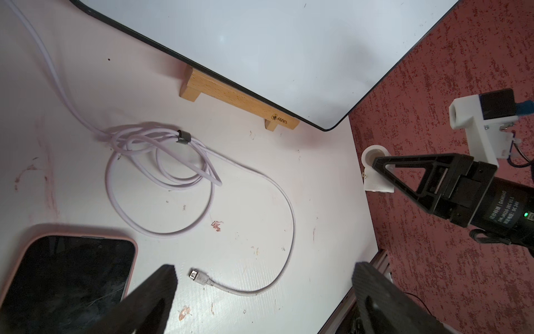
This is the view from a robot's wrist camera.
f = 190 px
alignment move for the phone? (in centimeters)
15.7 centimeters to the left, then 5.7 centimeters down
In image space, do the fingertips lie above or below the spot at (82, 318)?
above
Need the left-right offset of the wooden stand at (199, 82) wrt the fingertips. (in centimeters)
7.6 centimeters to the left
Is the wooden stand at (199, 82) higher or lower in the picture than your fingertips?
higher
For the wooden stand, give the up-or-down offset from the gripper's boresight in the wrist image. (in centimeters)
7.0 centimeters up
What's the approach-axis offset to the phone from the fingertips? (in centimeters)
3.2 centimeters
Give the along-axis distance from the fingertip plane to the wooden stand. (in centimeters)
17.1 centimeters
